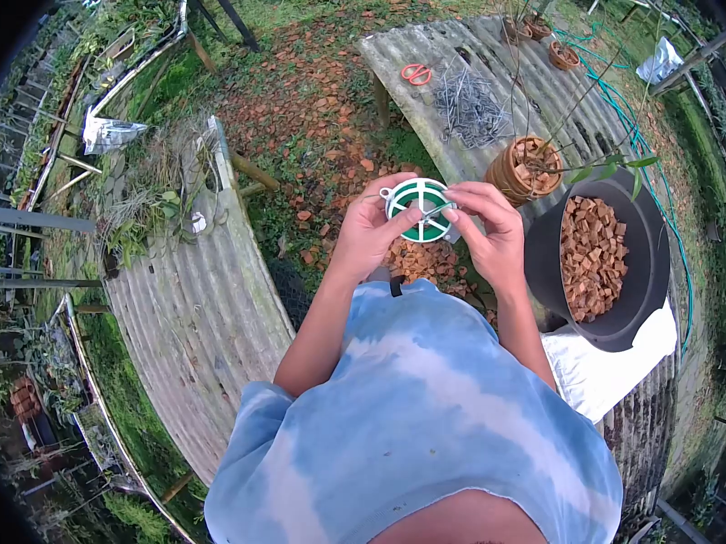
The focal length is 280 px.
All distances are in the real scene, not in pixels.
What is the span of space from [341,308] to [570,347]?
28.84 inches

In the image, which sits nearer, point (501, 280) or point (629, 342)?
point (501, 280)

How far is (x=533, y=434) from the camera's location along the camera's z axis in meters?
0.18

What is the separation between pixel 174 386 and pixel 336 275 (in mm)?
1068

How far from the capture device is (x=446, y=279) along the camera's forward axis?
1.38 m

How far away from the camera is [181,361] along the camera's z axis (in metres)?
0.91

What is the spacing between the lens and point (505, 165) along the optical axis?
0.56 metres

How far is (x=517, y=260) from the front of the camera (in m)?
0.29

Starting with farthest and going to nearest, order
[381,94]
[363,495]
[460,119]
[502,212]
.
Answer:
[381,94] > [460,119] > [502,212] > [363,495]

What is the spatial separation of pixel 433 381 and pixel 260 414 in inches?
7.39

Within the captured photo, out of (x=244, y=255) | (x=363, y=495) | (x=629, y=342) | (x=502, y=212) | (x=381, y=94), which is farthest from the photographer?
(x=381, y=94)

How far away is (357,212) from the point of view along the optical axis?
33.2cm

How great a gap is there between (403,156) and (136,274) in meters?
1.44

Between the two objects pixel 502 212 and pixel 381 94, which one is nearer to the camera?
pixel 502 212

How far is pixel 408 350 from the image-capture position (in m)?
0.29

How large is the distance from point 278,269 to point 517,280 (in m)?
1.21

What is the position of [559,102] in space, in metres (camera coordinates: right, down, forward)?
(0.754, -0.677, 0.736)

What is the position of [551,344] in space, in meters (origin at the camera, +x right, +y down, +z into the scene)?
(0.570, 0.219, 0.689)

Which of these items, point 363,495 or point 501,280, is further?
point 501,280

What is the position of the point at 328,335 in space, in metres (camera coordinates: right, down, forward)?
(-0.048, 0.086, 0.375)

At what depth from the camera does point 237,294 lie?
87.8 centimetres

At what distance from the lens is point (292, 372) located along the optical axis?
15.20 inches

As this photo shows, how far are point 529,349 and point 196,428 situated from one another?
48.93 inches
